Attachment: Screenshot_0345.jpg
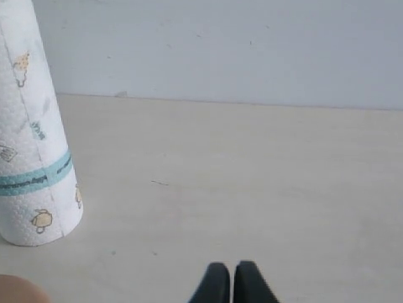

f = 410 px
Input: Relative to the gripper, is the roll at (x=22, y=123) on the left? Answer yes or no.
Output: yes
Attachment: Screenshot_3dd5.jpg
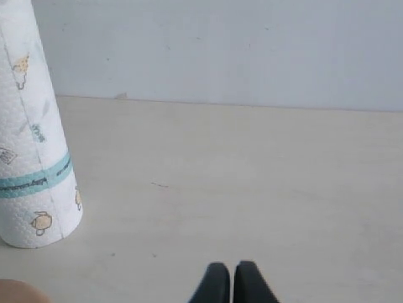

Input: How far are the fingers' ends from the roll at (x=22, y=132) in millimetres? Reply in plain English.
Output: Straight-line range from the fingertips to the roll at (x=22, y=132): 296 mm.
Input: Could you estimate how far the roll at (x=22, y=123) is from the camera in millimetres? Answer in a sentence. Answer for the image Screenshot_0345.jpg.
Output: From where the picture was taken, the roll at (x=22, y=123) is about 345 mm away.
